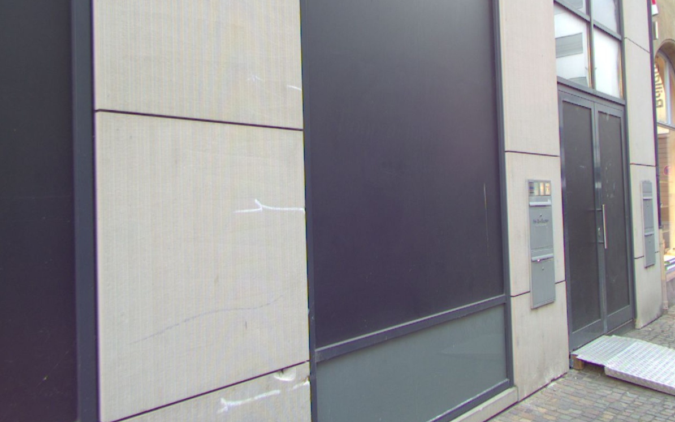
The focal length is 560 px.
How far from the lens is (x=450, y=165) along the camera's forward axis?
139 inches

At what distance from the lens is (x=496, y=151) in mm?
3994

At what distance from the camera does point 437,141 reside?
3.45m

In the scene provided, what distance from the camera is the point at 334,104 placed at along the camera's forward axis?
109 inches

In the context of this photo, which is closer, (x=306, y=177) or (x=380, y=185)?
(x=306, y=177)

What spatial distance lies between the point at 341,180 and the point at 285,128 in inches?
17.0

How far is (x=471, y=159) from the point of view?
3732mm

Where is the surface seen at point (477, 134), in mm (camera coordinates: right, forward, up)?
(935, 3756, 497)

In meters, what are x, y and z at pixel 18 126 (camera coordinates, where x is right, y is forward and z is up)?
(-1.00, 1.72, 0.25)

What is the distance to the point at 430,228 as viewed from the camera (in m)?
3.33

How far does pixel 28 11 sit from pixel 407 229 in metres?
2.14

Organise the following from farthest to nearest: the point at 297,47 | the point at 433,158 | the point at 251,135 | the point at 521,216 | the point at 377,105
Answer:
the point at 521,216 → the point at 433,158 → the point at 377,105 → the point at 297,47 → the point at 251,135

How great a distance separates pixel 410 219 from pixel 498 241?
108 cm

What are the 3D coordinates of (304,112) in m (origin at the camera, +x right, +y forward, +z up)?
(-0.15, 2.58, 0.44)

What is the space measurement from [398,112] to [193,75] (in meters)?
1.36

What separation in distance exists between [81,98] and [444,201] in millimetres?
2210

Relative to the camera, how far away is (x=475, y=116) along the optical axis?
12.2 ft

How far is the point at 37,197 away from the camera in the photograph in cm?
174

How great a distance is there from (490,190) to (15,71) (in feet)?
10.1

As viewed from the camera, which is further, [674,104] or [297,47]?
[674,104]

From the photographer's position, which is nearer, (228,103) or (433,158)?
(228,103)

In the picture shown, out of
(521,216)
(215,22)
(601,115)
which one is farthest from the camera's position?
(601,115)

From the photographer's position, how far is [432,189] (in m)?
3.36
